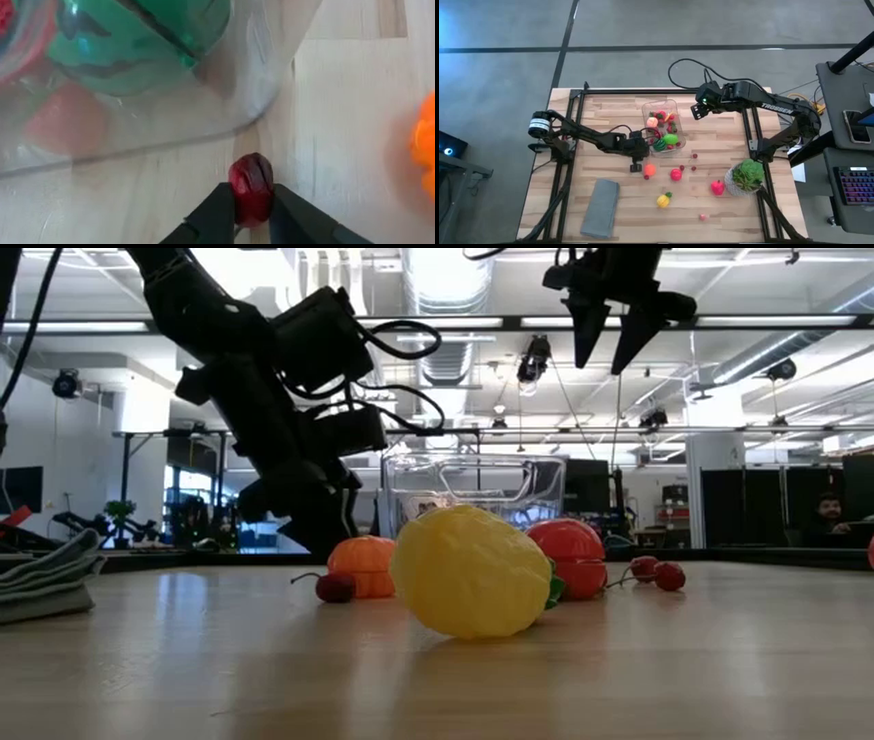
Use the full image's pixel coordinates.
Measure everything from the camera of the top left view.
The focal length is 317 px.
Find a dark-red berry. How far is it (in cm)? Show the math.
Location: (250, 185)
Edge pixels: (246, 155), (259, 223)
Size in pixels = √((259 - 246)² + (223 - 155)²) = 69 px
Physical size ≈ 2.3 cm
Depth = focal length × physical size / size in pixels = 317 × 2.3 / 69 = 10.6 cm
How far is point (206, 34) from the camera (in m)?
0.094
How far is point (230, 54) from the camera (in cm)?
12.6
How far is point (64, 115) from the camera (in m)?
0.126
